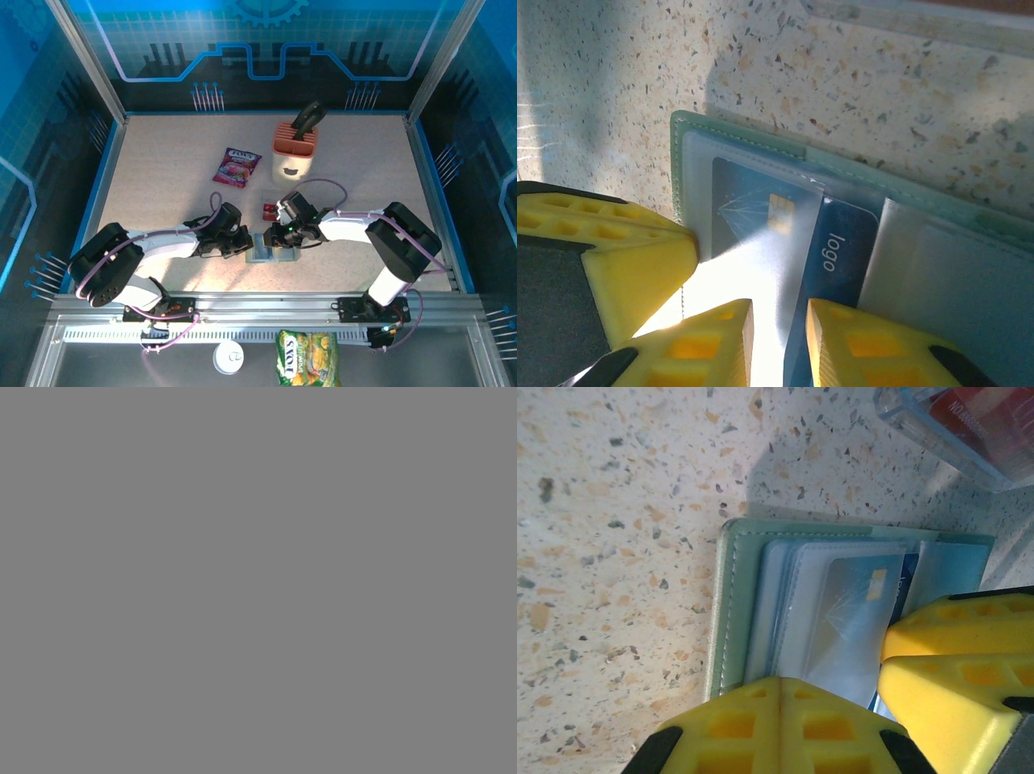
How far away does the red cards at pixel 994,419 sit from the point where this was shot in millimeters? Answer in JSON.
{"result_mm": 101}

Quick one: point 858,503 or point 778,415, which is farther out from the camera? Answer in JSON.
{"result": "point 858,503"}

Which is closer to the camera if you compare point 1022,569 and point 989,521? Answer in JSON.
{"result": "point 989,521"}

What's the distance from my viewpoint to point 636,715 in millimeters? Answer in JSON.
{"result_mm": 81}

